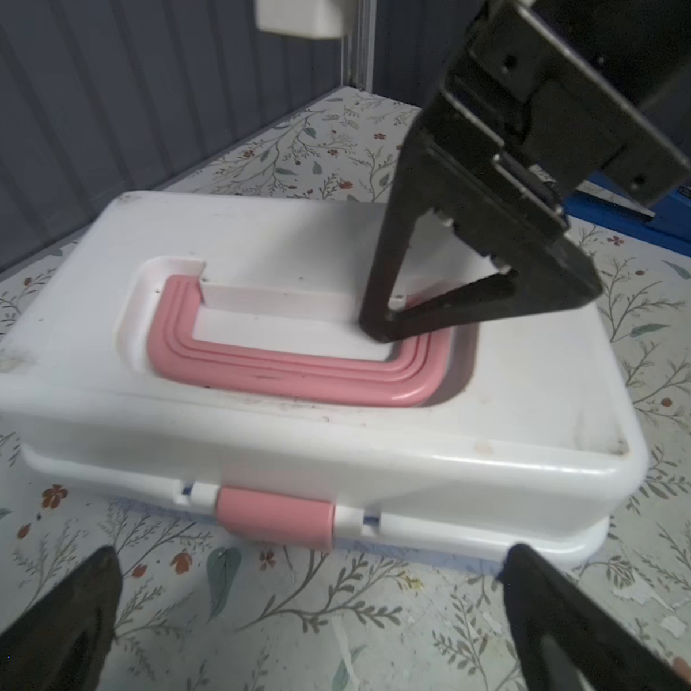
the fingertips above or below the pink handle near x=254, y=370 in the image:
Below.
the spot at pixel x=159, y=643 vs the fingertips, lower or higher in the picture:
Lower.
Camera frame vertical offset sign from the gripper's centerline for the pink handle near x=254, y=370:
Up.
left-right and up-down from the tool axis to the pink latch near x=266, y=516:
17 mm to the left, then 44 mm down.
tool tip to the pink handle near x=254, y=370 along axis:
69 mm.
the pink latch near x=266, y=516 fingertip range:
71 mm.
